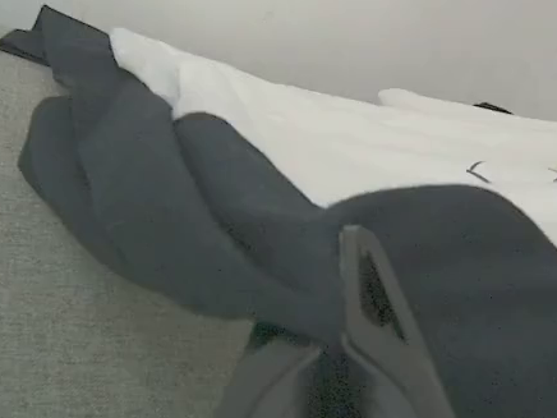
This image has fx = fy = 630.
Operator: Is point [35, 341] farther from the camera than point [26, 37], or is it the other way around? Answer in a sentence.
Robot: Point [26, 37] is the farther one.
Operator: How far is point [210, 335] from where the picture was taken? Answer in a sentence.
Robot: The camera is 23.0 cm from point [210, 335].
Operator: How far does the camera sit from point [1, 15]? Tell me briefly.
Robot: Roughly 48.3 cm from the viewpoint.
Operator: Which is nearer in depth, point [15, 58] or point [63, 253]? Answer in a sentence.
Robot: Point [63, 253] is closer to the camera.
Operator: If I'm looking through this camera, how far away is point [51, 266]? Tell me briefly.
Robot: 22.8 cm, roughly.
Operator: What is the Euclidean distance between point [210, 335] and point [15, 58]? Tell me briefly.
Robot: Roughly 18.3 cm in a straight line.
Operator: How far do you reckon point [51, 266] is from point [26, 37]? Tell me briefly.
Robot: ~16.4 cm
